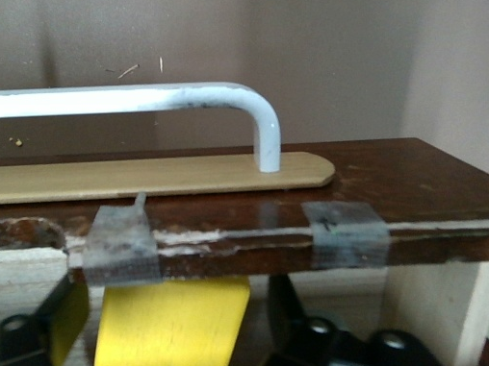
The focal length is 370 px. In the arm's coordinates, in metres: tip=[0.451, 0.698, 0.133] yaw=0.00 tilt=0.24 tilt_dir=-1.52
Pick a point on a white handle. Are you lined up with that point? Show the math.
White handle: pixel (137, 98)
Going straight down, the gripper lands at: (181, 283)
Gap right in the picture: about -0.011 m
Gap up in the picture: about 0.087 m
Picture right, in the arm's axes = (cos(yaw), sin(yaw)) = (cos(0.00), sin(0.00)) = (1.000, 0.000)
Picture up, in the arm's axes = (-sin(yaw), cos(yaw)) = (0.000, 1.000)
Move = gap right * picture right + gap up * picture up = -0.011 * (1.000, 0.000) + 0.087 * (0.000, 1.000) = (-0.011, 0.087) m
New position = tip + move = (0.451, 0.698) + (-0.011, 0.087) = (0.440, 0.785) m
Length of the move = sqrt((-0.011)^2 + 0.087^2) = 0.088 m
Lined up (within 0.02 m)? 0.088 >= 0.02, so no
